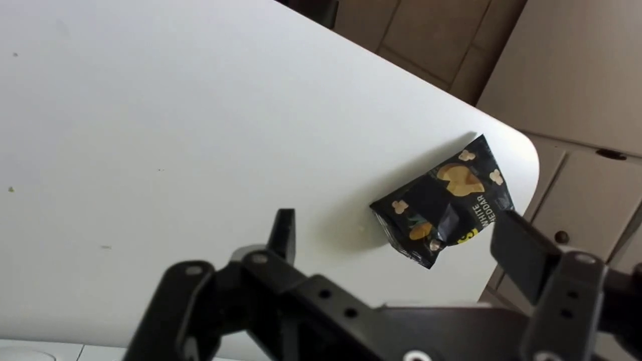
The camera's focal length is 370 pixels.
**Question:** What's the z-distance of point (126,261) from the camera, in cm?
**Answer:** It's about 39.4 centimetres away.

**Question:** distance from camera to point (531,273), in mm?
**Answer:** 130 millimetres or so.

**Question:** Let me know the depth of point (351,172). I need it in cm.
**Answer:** The depth is 44.3 centimetres.

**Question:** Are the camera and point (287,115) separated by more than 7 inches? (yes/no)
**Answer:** Yes

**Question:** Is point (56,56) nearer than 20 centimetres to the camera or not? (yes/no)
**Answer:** No

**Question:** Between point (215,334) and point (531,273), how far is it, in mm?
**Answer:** 108 millimetres or so.

